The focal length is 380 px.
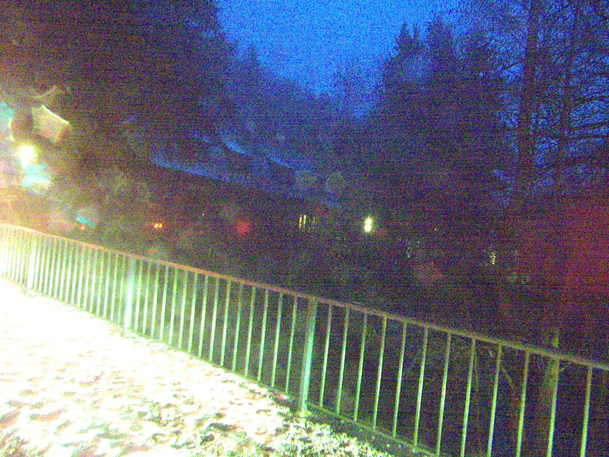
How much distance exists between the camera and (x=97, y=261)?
15.1 feet

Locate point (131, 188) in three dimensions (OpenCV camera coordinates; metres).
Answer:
(-9.87, -2.18, 21.07)

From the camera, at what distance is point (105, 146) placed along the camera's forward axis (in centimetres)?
927

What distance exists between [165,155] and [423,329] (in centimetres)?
1336

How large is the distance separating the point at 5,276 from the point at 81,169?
577cm

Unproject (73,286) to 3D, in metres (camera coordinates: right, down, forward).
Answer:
(-6.65, 1.60, 10.55)

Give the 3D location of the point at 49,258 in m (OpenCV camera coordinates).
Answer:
(-3.64, 0.41, 5.23)

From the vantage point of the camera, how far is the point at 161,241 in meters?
14.0

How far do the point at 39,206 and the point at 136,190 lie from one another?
407 inches

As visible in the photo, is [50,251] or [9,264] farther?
[9,264]

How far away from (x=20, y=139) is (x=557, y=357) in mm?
20621

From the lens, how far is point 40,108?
13859mm

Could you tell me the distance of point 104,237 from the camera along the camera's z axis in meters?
13.2

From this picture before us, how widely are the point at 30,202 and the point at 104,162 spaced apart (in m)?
4.47

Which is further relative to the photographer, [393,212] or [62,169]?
[393,212]

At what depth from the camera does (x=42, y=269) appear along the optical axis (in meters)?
5.26

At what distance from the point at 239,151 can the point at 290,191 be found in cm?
996

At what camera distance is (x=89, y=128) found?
1077 centimetres

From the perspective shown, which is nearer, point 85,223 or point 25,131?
point 85,223

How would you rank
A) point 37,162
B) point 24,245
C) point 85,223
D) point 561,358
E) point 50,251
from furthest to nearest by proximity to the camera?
point 37,162
point 85,223
point 561,358
point 24,245
point 50,251

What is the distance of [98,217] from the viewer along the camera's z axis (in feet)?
40.7

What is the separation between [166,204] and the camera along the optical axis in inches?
587

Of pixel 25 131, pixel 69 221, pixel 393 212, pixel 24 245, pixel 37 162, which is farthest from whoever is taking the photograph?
pixel 393 212
